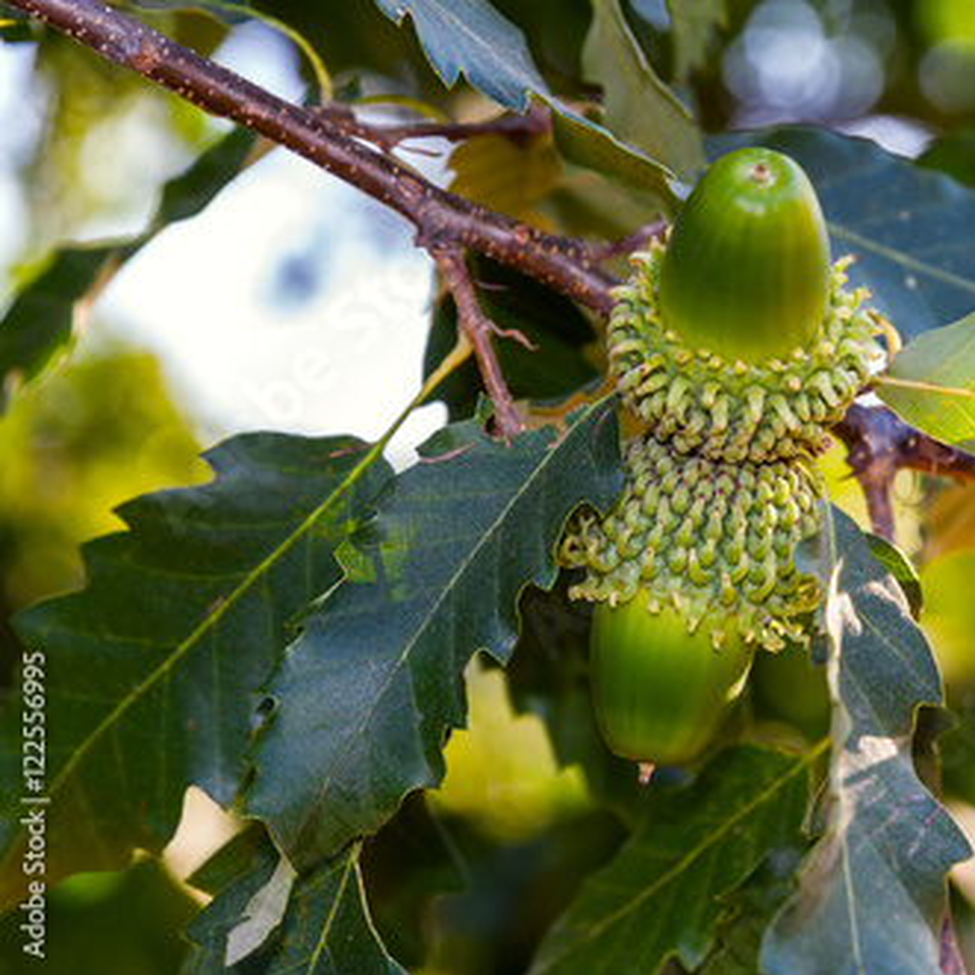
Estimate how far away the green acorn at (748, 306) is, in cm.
22.3
